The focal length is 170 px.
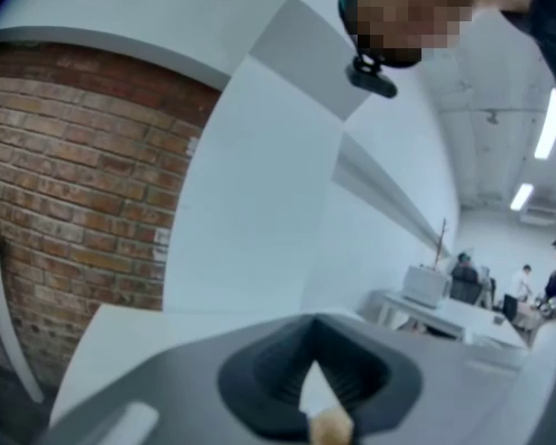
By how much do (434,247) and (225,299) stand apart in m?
3.186

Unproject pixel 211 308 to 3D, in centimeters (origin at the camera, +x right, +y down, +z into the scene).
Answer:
(-17.8, 21.8, 40.4)

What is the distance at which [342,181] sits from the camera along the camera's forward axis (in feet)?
2.677

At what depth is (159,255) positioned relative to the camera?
496 mm

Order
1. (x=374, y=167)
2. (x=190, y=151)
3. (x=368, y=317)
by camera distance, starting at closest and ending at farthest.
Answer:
(x=190, y=151) → (x=374, y=167) → (x=368, y=317)

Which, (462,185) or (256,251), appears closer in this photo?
(256,251)

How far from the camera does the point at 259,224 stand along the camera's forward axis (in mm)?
444

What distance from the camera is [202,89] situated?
48.2 cm

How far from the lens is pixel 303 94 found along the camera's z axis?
0.454 metres

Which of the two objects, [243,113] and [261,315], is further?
[261,315]

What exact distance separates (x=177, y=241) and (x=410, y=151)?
1393 mm

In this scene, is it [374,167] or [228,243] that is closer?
[228,243]

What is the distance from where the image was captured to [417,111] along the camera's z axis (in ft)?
3.260

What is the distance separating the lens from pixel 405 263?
140.4 cm

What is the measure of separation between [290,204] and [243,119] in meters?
0.256

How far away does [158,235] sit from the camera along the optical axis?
0.491 metres

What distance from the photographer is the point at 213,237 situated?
39.7 centimetres

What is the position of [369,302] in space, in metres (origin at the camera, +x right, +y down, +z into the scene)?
(0.695, 0.629, 1.109)

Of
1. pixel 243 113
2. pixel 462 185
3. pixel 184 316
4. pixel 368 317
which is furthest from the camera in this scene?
pixel 462 185

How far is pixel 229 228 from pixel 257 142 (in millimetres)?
224

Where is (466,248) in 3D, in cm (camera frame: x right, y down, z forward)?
(512.3, 66.7, 286.2)

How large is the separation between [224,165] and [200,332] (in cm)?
37.6

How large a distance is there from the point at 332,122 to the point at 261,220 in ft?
1.342
